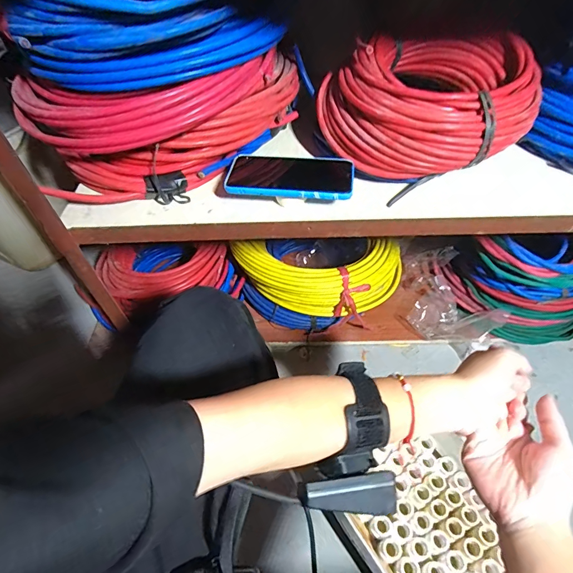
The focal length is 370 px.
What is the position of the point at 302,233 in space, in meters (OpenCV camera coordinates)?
(0.020, -0.068, 0.476)

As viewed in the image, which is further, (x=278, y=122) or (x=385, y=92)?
(x=278, y=122)

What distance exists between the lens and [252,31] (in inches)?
16.64

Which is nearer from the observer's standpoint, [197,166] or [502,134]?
[502,134]

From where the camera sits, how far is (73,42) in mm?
365

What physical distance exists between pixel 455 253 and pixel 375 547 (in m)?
0.56

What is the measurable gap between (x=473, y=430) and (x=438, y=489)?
0.38 m

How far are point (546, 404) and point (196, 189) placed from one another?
18.29 inches

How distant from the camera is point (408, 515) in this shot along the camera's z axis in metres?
0.60

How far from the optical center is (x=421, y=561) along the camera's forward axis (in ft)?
1.84

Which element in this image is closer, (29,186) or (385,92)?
(29,186)

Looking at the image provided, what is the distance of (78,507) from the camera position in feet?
0.55

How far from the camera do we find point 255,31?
0.42 m

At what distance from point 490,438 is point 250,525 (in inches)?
18.38

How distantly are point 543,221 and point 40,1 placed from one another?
576 mm

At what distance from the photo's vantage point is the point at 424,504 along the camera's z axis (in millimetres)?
602

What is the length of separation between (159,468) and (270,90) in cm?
46.0

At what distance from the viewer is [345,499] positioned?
0.27 metres

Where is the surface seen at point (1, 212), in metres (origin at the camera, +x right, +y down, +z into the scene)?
(-0.611, -0.158, 0.801)

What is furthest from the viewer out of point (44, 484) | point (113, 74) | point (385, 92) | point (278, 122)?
point (278, 122)

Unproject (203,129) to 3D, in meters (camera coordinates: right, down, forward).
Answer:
(-0.100, -0.190, 0.453)

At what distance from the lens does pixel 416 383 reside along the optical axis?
0.31m

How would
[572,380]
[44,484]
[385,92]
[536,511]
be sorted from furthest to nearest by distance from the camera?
[572,380] → [385,92] → [536,511] → [44,484]
